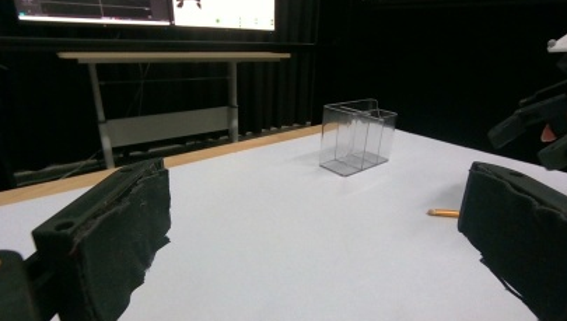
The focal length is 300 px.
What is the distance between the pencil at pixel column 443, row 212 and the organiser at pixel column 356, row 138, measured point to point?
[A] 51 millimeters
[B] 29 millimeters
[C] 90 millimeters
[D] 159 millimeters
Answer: [D]
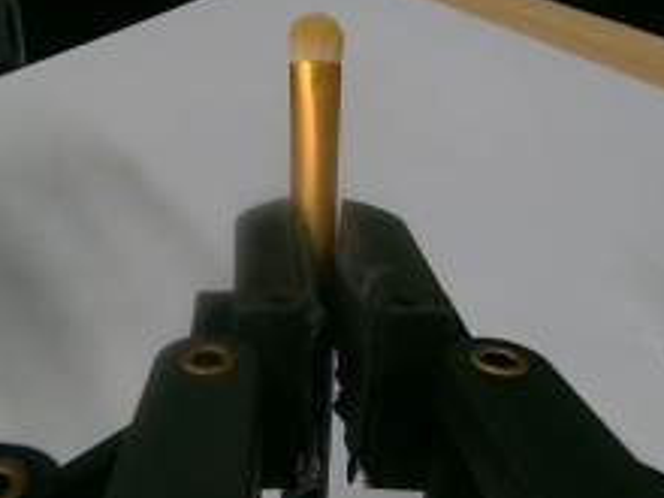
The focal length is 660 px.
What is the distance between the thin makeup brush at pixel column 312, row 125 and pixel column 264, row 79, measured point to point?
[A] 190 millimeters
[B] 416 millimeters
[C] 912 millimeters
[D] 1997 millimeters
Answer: [B]
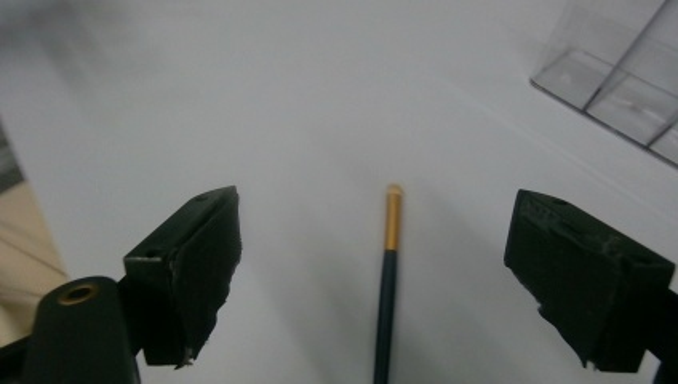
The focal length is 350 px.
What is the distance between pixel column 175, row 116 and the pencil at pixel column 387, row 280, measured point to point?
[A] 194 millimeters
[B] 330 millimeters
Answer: [A]
